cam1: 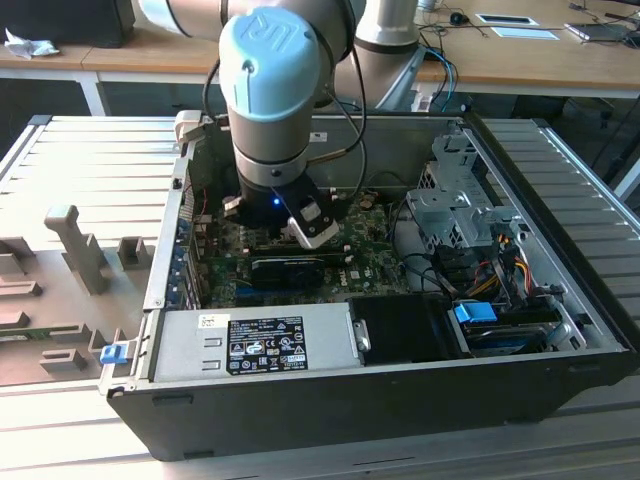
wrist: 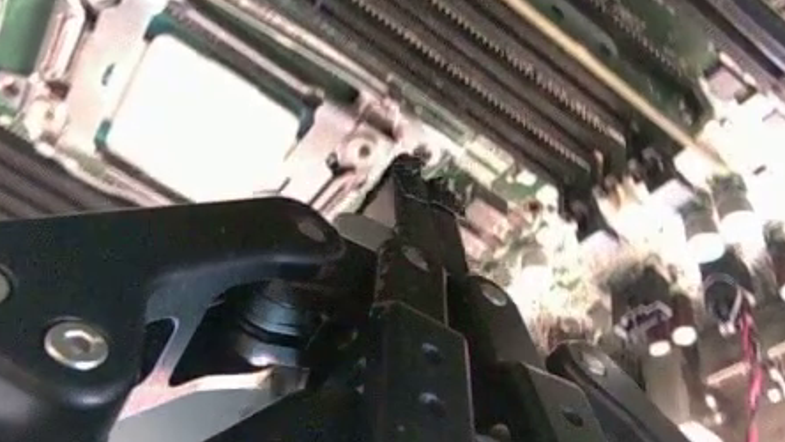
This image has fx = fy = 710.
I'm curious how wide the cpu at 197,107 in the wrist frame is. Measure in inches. 1.7
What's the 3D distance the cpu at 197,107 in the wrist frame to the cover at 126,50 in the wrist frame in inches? 0.8
